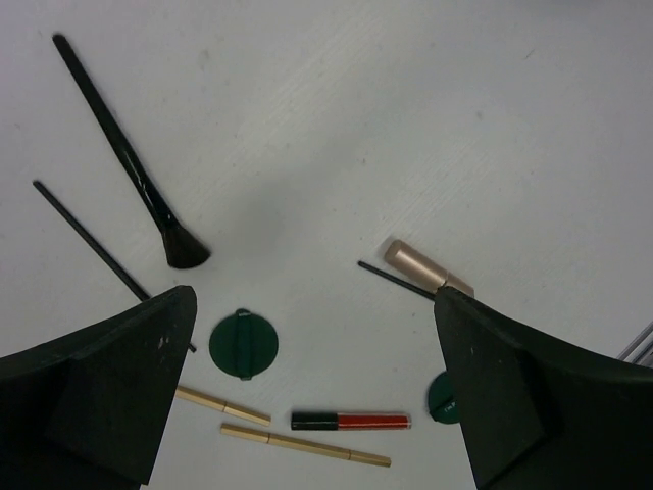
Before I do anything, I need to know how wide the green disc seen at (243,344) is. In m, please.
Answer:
I'd say 0.053 m.
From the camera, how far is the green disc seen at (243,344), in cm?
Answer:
It's roughly 31.0 cm from the lens.
